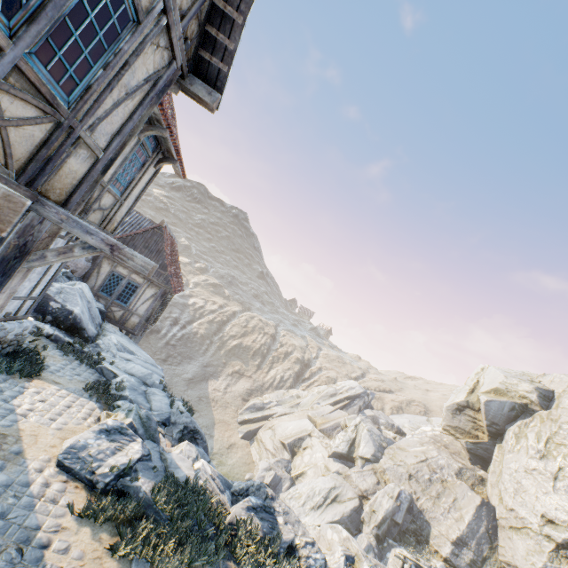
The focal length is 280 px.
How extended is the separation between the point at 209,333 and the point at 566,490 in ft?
136

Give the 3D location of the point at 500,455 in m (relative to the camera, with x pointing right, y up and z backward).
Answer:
(17.43, -13.79, -22.81)

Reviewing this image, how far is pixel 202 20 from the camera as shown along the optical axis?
175 inches

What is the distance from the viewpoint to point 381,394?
49875 millimetres

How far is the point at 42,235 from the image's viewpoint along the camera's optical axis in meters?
3.33

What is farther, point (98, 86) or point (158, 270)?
point (158, 270)

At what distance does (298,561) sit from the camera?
632 centimetres

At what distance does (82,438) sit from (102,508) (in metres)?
1.52

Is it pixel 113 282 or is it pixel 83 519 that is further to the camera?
pixel 113 282

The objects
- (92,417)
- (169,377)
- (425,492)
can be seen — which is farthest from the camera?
(169,377)

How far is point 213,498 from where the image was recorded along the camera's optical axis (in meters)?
6.15

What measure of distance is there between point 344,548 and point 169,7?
10.8m

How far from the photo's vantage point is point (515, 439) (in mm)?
22141

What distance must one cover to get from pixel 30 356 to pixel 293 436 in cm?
2830

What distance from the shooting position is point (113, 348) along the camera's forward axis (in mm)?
11094

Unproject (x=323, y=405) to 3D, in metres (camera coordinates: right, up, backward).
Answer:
(4.93, -15.13, -35.47)

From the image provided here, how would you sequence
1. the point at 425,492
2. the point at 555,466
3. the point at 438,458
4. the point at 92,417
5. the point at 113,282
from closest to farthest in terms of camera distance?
the point at 92,417, the point at 113,282, the point at 555,466, the point at 425,492, the point at 438,458

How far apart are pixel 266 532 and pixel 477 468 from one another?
85.8ft

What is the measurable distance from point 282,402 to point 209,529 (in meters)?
34.5

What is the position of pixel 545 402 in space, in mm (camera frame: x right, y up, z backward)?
(21138, -9582, -22969)

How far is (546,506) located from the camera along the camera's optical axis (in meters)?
17.4

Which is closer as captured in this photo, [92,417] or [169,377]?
[92,417]

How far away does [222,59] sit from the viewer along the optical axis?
4766mm
